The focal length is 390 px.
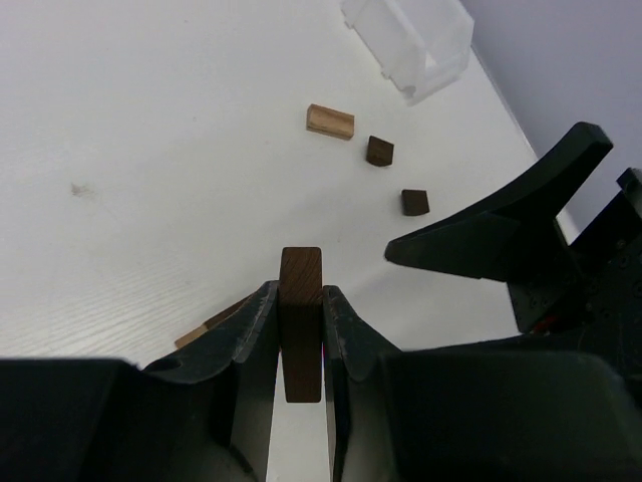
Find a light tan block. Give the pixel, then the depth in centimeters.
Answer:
(329, 121), 48.1 centimeters

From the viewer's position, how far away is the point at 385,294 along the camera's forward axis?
1.517 feet

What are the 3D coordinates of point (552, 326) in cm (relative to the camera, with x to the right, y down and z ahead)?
(11.7, 3.9, 19.3)

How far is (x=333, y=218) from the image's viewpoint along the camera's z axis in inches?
18.26

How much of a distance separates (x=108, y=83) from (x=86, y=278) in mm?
209

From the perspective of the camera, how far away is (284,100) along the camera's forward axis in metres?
0.48

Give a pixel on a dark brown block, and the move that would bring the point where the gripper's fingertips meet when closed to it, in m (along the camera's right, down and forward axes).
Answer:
(300, 273), offset (0.000, -0.008, -0.017)

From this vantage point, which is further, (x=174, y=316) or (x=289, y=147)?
(x=289, y=147)

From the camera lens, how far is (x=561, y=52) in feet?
1.93

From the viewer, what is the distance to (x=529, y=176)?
19.9cm

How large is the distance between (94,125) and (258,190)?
0.18m

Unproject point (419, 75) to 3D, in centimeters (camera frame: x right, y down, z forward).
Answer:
(13.7, -22.9, 51.9)

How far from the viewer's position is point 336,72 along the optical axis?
524 millimetres

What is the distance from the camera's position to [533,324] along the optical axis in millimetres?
201

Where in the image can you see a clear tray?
(441, 54)

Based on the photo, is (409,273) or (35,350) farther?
(409,273)

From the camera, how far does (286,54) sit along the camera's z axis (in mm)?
502

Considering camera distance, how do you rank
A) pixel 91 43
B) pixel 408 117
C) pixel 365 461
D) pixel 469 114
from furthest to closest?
pixel 469 114
pixel 408 117
pixel 91 43
pixel 365 461

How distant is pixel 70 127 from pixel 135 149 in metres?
0.06

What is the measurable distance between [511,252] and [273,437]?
0.935ft
